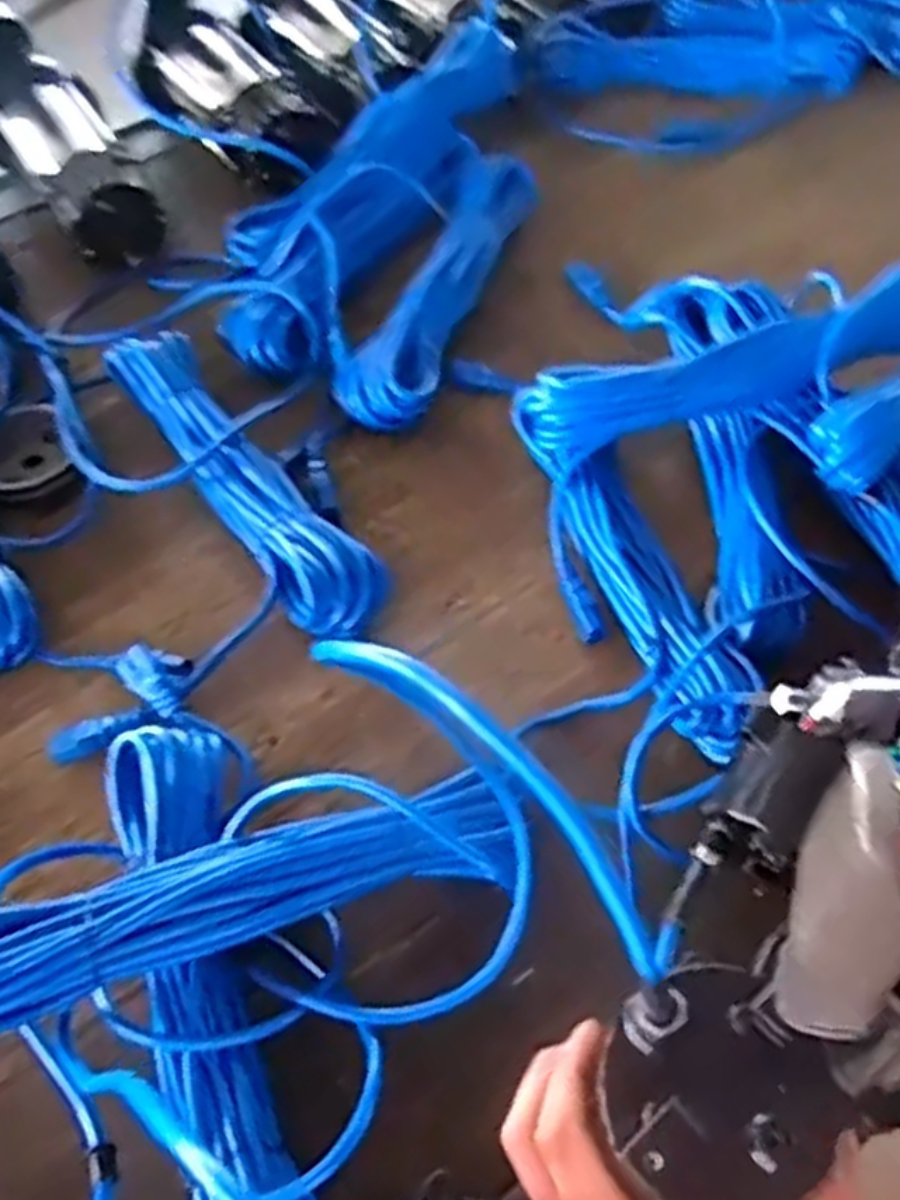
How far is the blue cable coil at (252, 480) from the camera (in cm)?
81.9
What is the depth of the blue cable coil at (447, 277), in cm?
93.3
